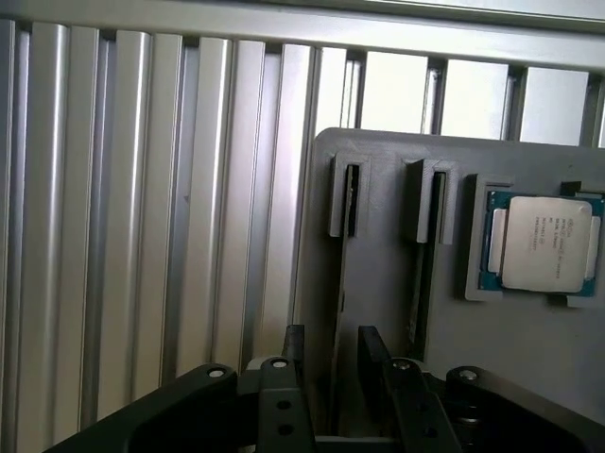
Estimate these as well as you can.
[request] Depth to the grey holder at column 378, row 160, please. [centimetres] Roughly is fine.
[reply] 17 cm
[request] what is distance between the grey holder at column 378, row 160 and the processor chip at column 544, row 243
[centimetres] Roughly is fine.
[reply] 8 cm
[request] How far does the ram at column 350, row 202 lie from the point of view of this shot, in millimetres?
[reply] 156 mm
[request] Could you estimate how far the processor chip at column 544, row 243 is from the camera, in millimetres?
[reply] 163 mm
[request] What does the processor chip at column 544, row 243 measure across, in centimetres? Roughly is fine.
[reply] 4 cm
